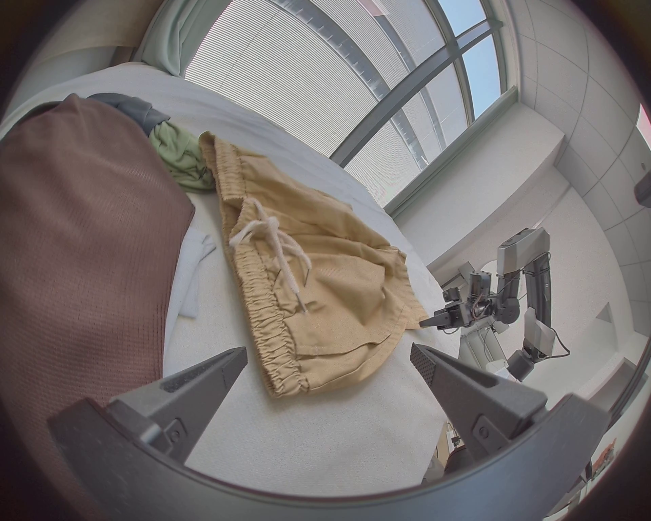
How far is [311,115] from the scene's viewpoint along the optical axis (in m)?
1.039

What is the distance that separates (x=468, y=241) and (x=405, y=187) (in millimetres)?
1062

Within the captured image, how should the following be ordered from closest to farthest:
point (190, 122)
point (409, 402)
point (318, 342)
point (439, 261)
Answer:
point (318, 342)
point (409, 402)
point (190, 122)
point (439, 261)

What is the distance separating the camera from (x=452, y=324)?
12.77 inches

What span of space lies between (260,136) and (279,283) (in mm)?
557

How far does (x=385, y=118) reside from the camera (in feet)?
3.685

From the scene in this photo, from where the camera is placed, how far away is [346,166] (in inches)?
57.24

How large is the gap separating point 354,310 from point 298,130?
137.6 centimetres

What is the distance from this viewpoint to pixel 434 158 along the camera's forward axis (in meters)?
1.665

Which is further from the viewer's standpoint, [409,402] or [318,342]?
[409,402]

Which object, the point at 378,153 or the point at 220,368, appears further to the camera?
the point at 378,153

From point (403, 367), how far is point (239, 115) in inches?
35.15

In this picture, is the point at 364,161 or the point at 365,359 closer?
the point at 365,359

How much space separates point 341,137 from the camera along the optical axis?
1300 mm

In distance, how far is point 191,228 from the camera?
0.465ft

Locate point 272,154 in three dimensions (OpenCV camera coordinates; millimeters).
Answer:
(-148, -301, 434)

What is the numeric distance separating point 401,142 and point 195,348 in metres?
1.943

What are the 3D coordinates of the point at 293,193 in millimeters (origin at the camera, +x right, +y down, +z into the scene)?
(-40, -84, 208)

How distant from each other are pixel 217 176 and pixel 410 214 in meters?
2.222

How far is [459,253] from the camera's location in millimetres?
2111

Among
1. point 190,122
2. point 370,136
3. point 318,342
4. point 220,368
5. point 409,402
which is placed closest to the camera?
point 220,368

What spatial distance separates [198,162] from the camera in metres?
0.173

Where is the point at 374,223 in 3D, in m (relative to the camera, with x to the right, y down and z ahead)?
(0.208, -0.162, 0.725)
